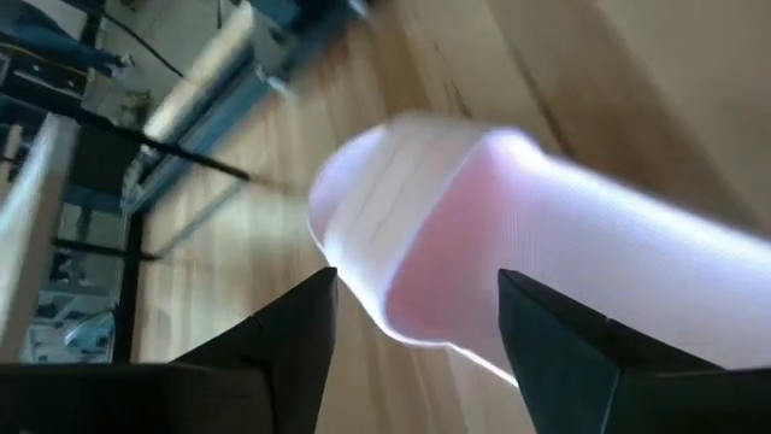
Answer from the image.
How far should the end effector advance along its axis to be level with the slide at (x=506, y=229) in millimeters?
About 65 mm.
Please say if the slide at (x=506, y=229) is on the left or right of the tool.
Right.
